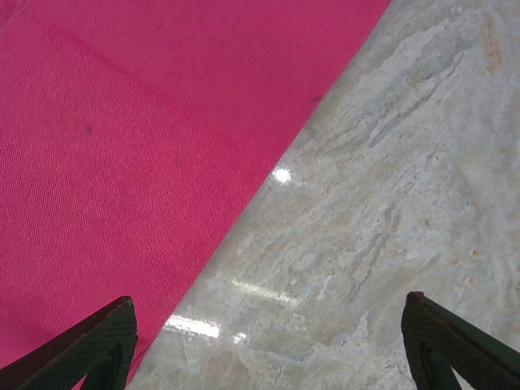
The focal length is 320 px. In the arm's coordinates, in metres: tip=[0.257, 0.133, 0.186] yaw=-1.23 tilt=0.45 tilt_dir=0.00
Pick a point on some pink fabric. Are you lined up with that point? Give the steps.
Pink fabric: pixel (150, 113)
Where the gripper would land: (233, 230)
Error right in the picture ≈ -0.064 m
Error up in the picture ≈ 0.095 m
Picture right, in the arm's axes = (cos(yaw), sin(yaw)) = (cos(-1.23), sin(-1.23)) = (0.334, -0.942)
Picture up, in the arm's axes = (-sin(yaw), cos(yaw)) = (0.942, 0.334)
Move = error right · picture right + error up · picture up = -0.064 · (0.334, -0.942) + 0.095 · (0.942, 0.334) = (0.068, 0.092) m
Goal = tip + move = (0.257, 0.133) + (0.068, 0.092) = (0.325, 0.225) m
Length of the move = √(0.068² + 0.092²) = 0.114 m
Lined up (within 0.02 m)? 0.114 ≥ 0.02, so no
